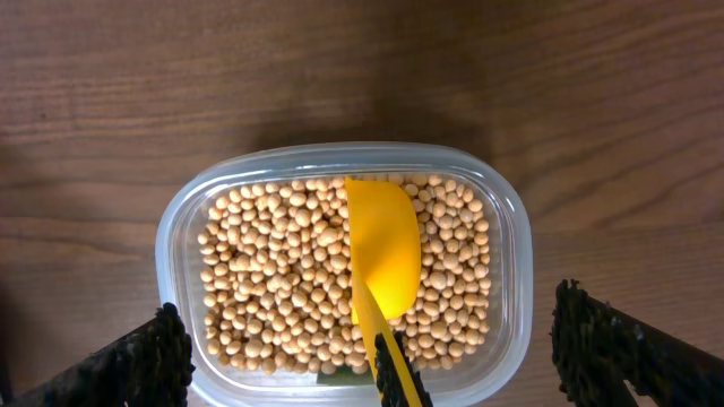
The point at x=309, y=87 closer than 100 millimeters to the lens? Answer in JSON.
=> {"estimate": false}
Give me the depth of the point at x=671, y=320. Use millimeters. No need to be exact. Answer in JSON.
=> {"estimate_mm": 232}
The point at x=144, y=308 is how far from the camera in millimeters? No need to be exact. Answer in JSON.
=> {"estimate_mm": 236}
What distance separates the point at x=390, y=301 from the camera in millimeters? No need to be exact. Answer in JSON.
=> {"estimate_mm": 151}
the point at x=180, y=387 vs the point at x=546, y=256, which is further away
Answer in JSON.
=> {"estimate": "point at x=546, y=256"}
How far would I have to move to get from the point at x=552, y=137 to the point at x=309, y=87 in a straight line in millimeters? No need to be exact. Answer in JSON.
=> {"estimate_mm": 148}
